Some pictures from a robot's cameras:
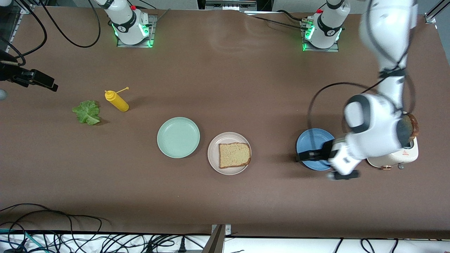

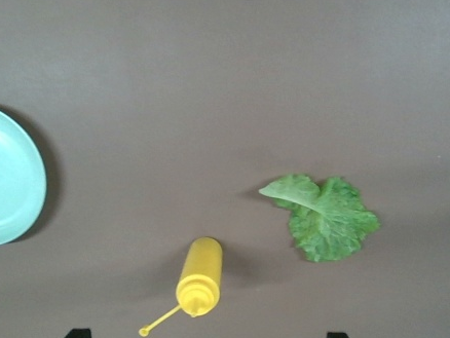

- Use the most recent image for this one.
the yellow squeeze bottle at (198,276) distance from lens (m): 0.431
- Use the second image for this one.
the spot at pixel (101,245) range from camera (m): 0.572
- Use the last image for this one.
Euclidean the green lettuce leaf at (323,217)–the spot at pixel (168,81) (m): 0.275
